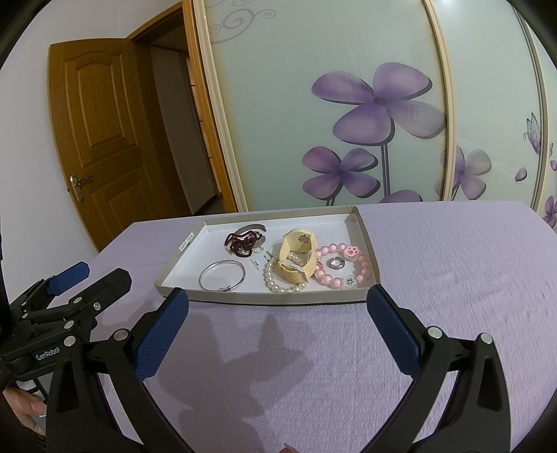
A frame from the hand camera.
Input: With point (x=129, y=314) as zero, what's the depth of point (x=214, y=156)?
Output: about 0.491 m
Input: Between point (x=375, y=167) and point (x=408, y=63), how far is it?
Output: about 0.411 m
Input: how far past point (x=315, y=232) is point (x=375, y=167), depth-wise
Output: about 0.320 m
Input: Depth reading at point (x=197, y=275)?
Output: about 0.312 m
Input: Depth to point (x=172, y=121), please.
Output: about 1.769 m
Input: Estimate the camera's range to point (x=408, y=63).
Output: about 0.449 m
